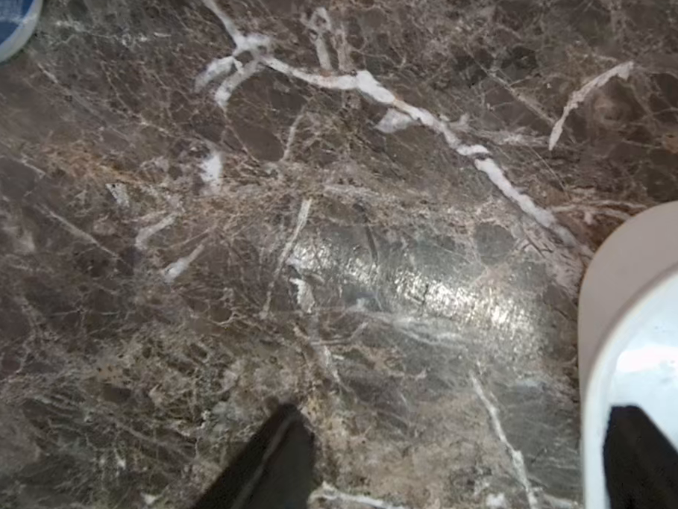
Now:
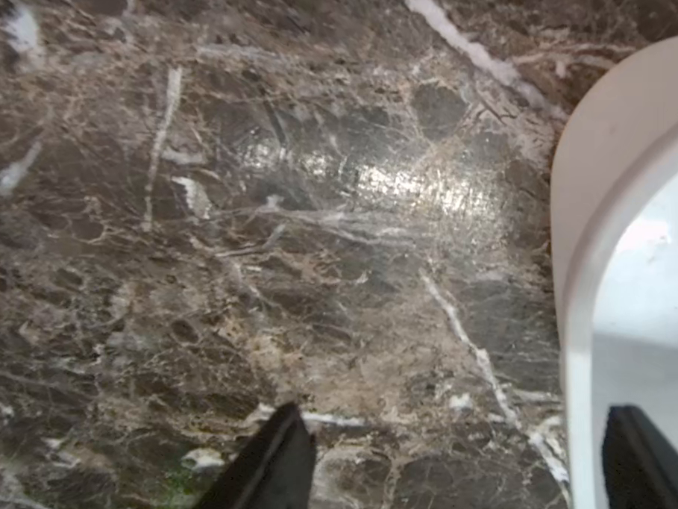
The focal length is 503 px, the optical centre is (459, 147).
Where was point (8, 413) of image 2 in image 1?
[121, 466]
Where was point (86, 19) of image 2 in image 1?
[254, 162]
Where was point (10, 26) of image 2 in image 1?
[203, 164]
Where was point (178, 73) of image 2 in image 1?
[308, 202]
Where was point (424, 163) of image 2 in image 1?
[480, 282]
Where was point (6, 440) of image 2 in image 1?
[113, 491]
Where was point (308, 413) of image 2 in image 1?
[362, 494]
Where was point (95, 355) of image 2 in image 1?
[201, 420]
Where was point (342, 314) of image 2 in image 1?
[402, 405]
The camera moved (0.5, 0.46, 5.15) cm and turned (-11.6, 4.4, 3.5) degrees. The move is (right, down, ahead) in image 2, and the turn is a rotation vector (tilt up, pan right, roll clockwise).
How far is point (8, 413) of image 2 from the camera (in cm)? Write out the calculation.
Match in image 1: (121, 466)
Lens distortion: small, but non-square pixels can throw off triangulation
Estimated depth ≈ 19.0 cm
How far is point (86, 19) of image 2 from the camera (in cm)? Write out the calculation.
Match in image 1: (254, 162)
Lens distortion: small, but non-square pixels can throw off triangulation
Estimated depth ≈ 13.5 cm
